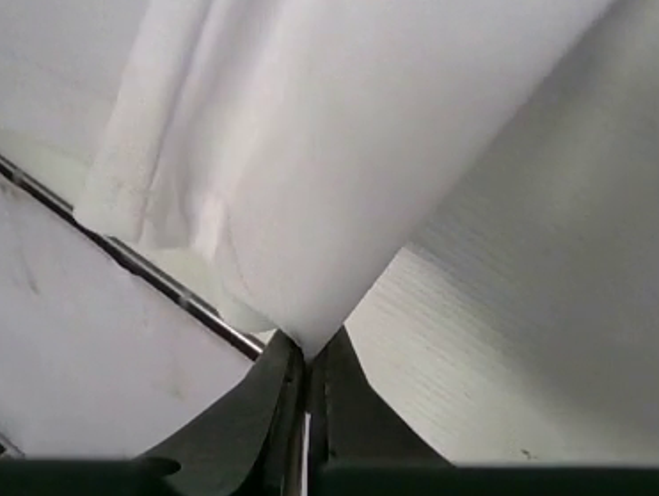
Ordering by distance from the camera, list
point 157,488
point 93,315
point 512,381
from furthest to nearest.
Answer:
point 93,315
point 512,381
point 157,488

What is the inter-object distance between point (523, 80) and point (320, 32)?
47mm

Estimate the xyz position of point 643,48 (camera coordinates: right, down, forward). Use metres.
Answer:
(0.059, -0.038, 0.130)

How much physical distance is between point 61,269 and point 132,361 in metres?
0.062

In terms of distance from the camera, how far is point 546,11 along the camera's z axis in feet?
0.435

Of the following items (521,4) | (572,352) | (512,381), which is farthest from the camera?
(512,381)

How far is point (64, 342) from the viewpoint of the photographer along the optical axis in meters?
0.408

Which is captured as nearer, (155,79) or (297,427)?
(297,427)

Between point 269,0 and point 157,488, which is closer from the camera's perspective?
point 157,488

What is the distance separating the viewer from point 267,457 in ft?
0.256

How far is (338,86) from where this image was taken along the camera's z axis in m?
0.162

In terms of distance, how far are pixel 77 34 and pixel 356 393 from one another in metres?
0.174

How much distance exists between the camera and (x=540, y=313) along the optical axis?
187 millimetres

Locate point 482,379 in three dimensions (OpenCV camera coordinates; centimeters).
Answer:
(4.8, 4.2, 21.8)

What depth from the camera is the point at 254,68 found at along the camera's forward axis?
174mm

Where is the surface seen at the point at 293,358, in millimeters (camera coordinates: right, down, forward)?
(-6, 19, 118)

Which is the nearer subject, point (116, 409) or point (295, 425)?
point (295, 425)

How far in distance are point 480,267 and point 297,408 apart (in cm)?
10.5

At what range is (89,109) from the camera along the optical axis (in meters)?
0.245

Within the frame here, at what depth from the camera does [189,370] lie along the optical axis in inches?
13.03

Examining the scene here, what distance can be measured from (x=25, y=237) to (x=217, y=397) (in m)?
0.122

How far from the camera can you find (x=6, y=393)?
1.906ft

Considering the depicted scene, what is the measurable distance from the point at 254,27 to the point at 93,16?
73 mm
